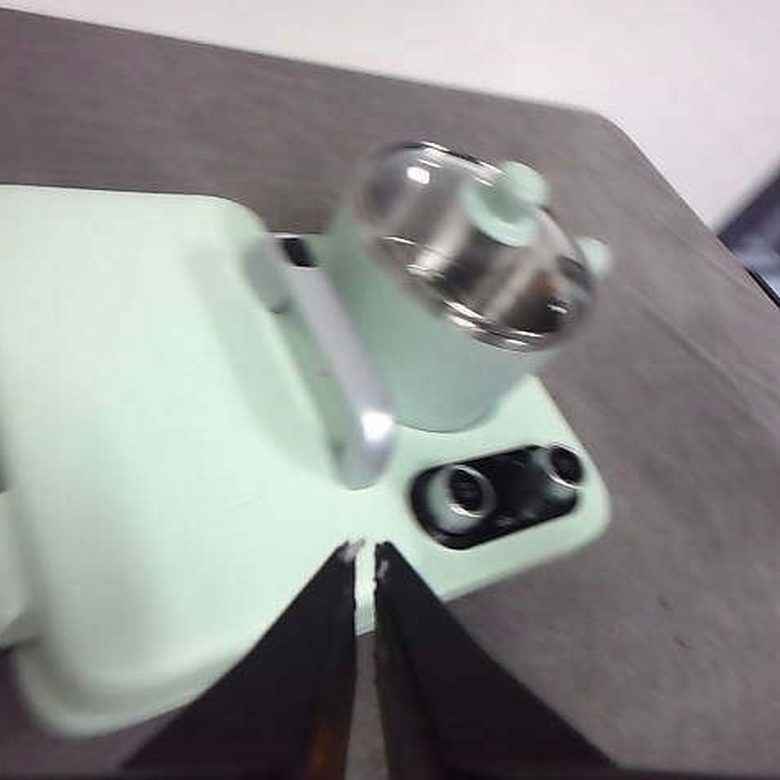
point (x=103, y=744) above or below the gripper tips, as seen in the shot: below
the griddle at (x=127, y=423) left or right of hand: left
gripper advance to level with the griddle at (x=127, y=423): 18 cm
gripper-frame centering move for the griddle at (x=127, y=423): left 10 cm / down 5 cm
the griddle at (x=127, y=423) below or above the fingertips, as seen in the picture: above
